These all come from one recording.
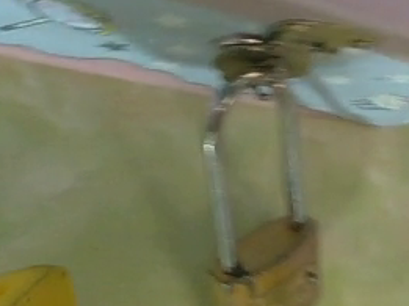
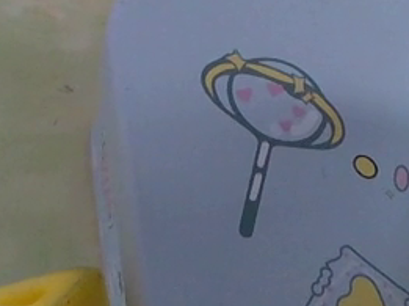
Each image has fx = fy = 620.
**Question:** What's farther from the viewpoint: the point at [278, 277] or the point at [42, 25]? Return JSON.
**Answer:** {"result": "point at [42, 25]"}

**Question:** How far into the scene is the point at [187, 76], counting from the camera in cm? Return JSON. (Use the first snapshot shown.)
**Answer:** {"result_cm": 15.7}

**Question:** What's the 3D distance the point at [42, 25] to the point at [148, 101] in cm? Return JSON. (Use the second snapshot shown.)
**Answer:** {"result_cm": 8.3}

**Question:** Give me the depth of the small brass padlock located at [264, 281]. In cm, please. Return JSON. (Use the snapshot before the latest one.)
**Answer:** {"result_cm": 15.2}

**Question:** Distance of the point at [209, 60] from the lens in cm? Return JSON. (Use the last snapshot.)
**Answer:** {"result_cm": 9.0}

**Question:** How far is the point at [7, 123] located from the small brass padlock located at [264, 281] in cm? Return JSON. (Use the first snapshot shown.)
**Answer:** {"result_cm": 7.0}

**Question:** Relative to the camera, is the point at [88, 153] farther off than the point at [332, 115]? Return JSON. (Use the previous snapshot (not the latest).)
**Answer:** {"result": false}

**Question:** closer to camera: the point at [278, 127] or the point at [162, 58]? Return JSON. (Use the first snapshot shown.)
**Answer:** {"result": "point at [162, 58]"}

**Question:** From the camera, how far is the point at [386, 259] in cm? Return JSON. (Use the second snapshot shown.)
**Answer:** {"result_cm": 9.2}

